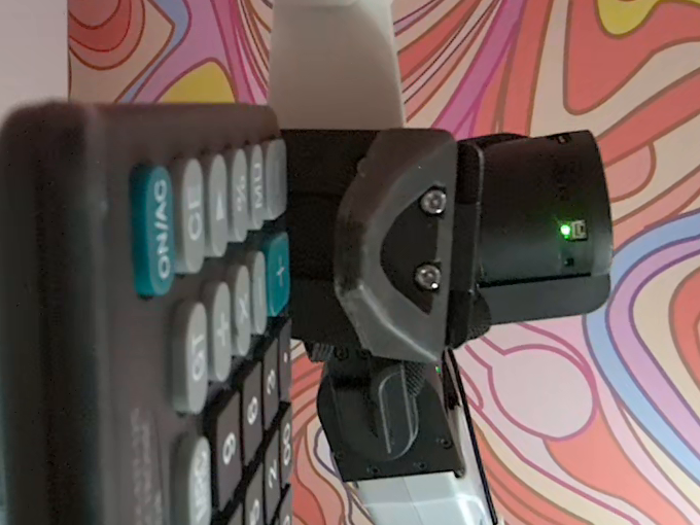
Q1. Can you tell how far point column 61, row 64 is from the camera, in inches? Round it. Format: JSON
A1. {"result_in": 25}

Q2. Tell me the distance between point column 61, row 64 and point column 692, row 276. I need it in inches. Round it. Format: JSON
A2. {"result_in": 24}

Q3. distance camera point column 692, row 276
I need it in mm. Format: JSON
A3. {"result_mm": 726}

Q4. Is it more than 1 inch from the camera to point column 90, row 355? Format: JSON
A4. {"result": true}

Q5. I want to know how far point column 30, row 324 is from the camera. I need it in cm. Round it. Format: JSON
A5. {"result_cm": 6}

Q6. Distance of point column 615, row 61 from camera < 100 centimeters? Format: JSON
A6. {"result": true}

